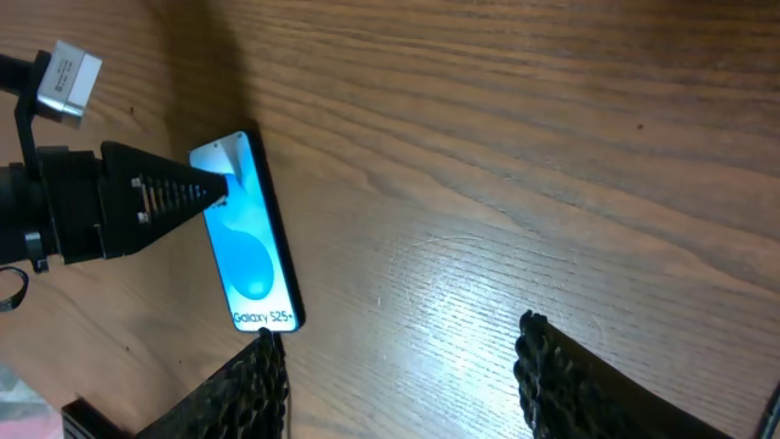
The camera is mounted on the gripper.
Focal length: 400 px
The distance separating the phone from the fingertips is 23.6 centimeters.
